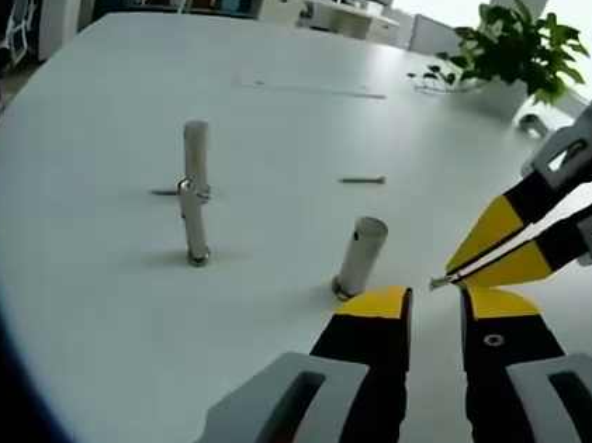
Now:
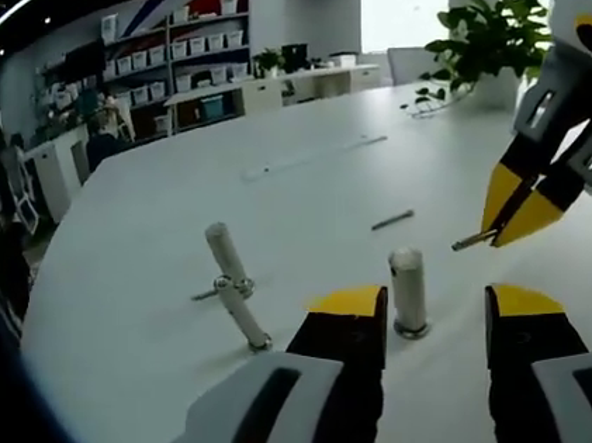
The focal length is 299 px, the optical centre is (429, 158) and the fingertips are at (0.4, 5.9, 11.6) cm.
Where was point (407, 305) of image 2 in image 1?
[355, 271]
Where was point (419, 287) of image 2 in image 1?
[373, 258]
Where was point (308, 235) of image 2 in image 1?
[279, 164]
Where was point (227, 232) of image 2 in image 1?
[205, 134]
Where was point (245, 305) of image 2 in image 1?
[200, 214]
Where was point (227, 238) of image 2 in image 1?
[203, 139]
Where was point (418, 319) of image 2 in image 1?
[358, 287]
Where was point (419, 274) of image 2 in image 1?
[378, 247]
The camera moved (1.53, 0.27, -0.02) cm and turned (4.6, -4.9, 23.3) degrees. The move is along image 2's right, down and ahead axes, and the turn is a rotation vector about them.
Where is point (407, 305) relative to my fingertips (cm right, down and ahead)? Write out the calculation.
In image 1: (355, 271)
Lens distortion: large, but it mostly cancels out here
Without the rotation = (355, 271) rotated by (-4.6, 4.9, -23.3) degrees = (435, 313)
Shift in x = 435 - 407 = 28 px
Pixels from centre = 435 - 429 = 6 px
Depth = (focal length * move right - pixels from centre * move ahead) / shift = (299 * 1.53 - 6 * (-0.02)) / 28 = (457.47 - (-0.12)) / 28 = 457.59 / 28 = 16.3 cm
Right of the camera: about -1.3 cm
Down from the camera: about 8.9 cm
Offset = (right, down, depth) - fingertips = (-1.3, 8.9, 16.3) - (0.4, 5.9, 11.6) = (-1.7, 3.0, 4.7) cm
Between the fingers? no
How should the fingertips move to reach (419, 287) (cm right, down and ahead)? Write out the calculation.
In image 1: (373, 258)
Lens distortion: small
Without the rotation = (373, 258) rotated by (-4.6, 4.9, -23.3) degrees = (447, 294)
Shift in x = 447 - 419 = 28 px
Pixels from centre = 447 - 429 = 18 px
Depth = (focal length * move right - pixels from centre * move ahead) / shift = (299 * 1.53 - 18 * (-0.02)) / 28 = (457.47 - (-0.36)) / 28 = 457.83 / 28 = 16.4 cm
Right of the camera: about -0.5 cm
Down from the camera: about 7.6 cm
Offset = (right, down, depth) - fingertips = (-0.5, 7.6, 16.4) - (0.4, 5.9, 11.6) = (-0.9, 1.7, 4.8) cm
Between the fingers? no
